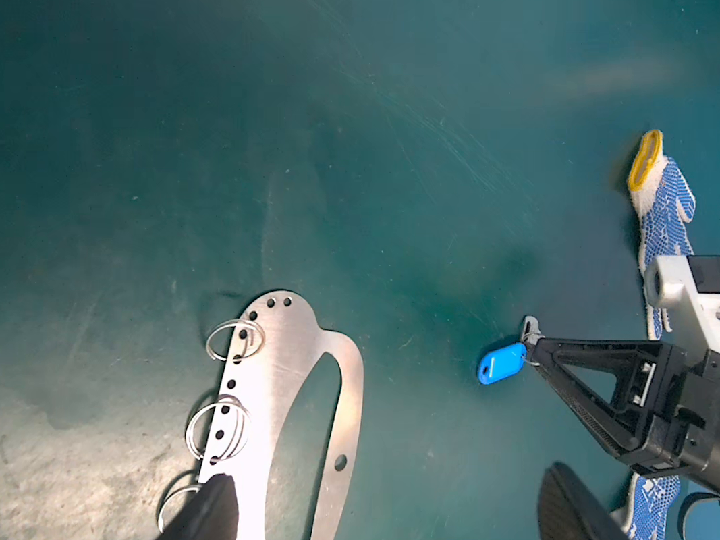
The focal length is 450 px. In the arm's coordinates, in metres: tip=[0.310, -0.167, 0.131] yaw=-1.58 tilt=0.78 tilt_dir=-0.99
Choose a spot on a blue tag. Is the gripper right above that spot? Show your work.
Blue tag: at (503, 361)
Where the gripper would land: (189, 353)
Error right in the picture: about 0.207 m
Error up in the picture: about -0.045 m
Picture right, in the arm's axes = (cos(yaw), sin(yaw)) = (cos(-1.58), sin(-1.58)) = (-0.009, -1.000)
Picture up, in the arm's axes = (-sin(yaw), cos(yaw)) = (1.000, -0.009)
Move = error right * picture right + error up * picture up = 0.207 * (-0.009, -1.000) + (-0.045) * (1.000, -0.009) = (-0.047, -0.207) m
New position = tip + move = (0.310, -0.167) + (-0.047, -0.207) = (0.263, -0.374) m
Length of the move = sqrt((-0.047)^2 + (-0.207)^2) = 0.212 m
Lined up (within 0.02 m)? 0.212 >= 0.02, so no
